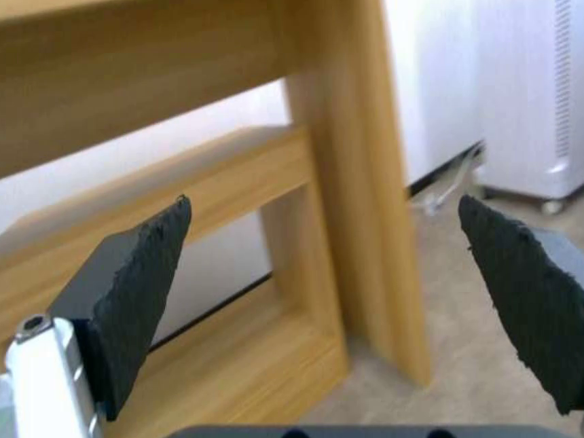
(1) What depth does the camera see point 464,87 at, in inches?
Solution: 66.2 inches
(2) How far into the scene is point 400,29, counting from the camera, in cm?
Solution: 144.4 centimeters
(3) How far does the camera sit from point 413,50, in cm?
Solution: 149.3 centimeters
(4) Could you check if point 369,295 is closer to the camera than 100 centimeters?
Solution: yes
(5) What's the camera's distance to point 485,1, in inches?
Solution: 42.2 inches
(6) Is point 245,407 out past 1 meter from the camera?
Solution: no
